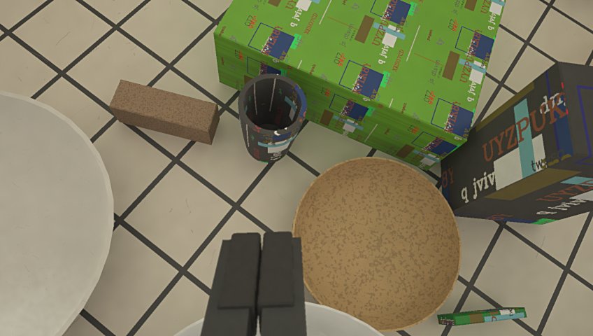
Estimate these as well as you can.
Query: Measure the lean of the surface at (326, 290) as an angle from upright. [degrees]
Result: 89 degrees
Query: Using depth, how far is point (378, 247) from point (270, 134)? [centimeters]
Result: 12.1 centimeters
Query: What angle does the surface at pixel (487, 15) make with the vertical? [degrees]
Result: 90 degrees
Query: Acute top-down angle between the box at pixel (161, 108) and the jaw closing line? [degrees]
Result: 15 degrees
